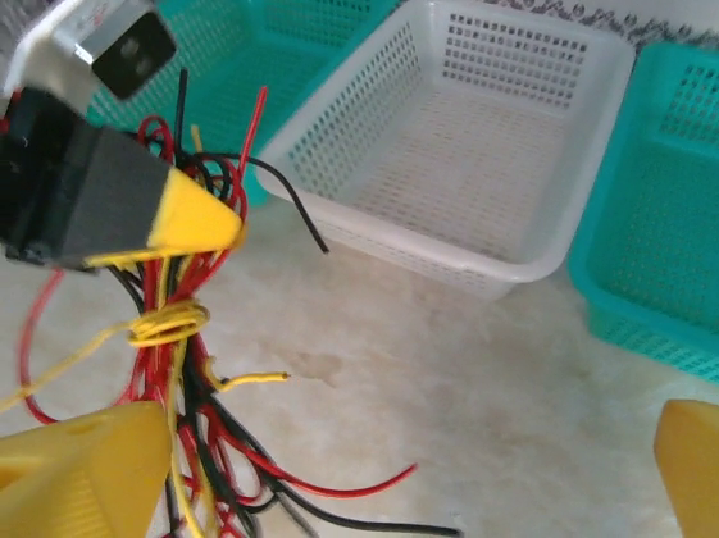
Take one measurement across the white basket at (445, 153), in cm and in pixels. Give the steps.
Real size ≈ 26.7 cm
Opposite edges: (324, 84), (592, 182)
Size in pixels = √((592 − 324)² + (182 − 84)²) = 285 px
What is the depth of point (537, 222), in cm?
49.3
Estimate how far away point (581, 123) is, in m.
0.54
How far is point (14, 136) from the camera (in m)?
0.19
